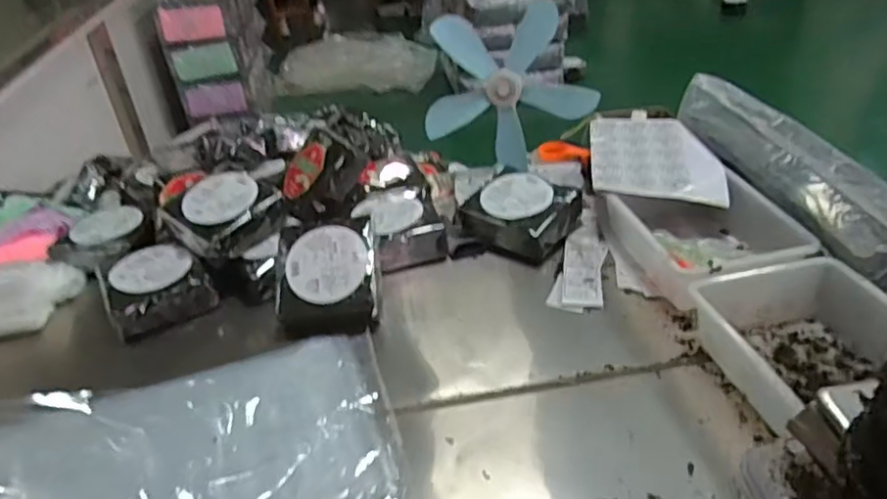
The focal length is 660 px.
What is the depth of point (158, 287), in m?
1.293
